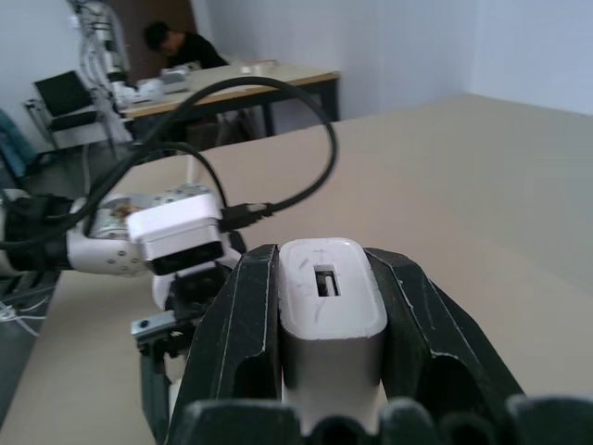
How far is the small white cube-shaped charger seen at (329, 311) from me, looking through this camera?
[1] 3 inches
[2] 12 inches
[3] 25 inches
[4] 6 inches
1
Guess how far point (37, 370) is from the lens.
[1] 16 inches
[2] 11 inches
2
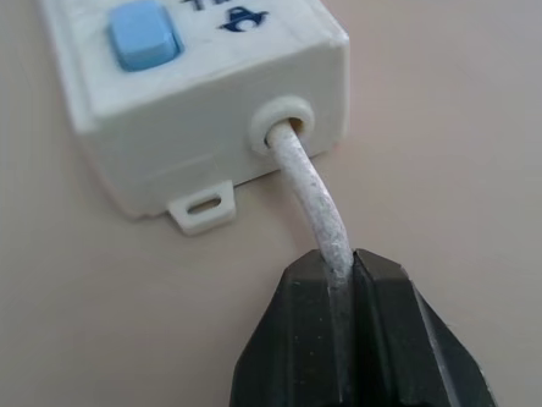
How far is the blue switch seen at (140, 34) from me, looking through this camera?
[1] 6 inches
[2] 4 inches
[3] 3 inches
2
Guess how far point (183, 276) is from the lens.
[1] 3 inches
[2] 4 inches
2
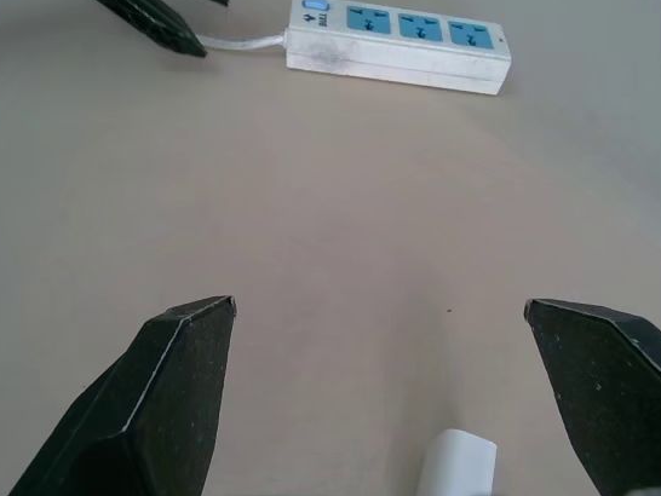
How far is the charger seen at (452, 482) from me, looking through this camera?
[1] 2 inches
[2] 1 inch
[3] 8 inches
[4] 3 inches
3
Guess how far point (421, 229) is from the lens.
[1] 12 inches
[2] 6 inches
1
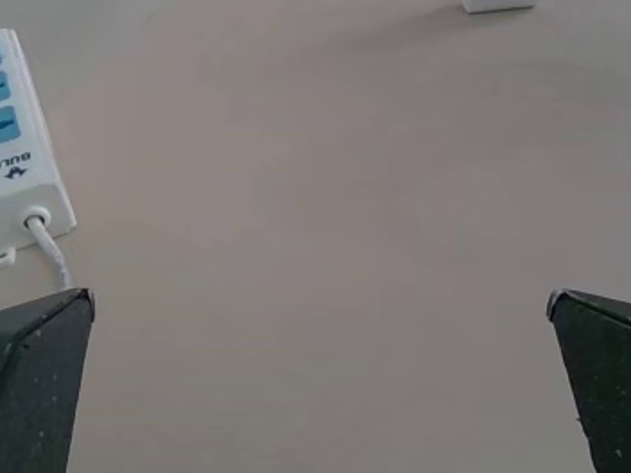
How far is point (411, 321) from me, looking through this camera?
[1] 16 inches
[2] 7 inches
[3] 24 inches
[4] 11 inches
4
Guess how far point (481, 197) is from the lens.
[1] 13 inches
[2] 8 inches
1
